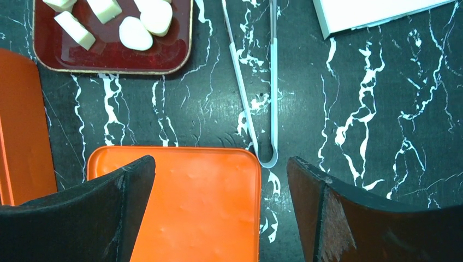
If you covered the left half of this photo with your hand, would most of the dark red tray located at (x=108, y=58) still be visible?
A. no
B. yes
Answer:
A
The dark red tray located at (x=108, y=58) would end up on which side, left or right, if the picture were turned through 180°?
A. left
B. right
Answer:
B
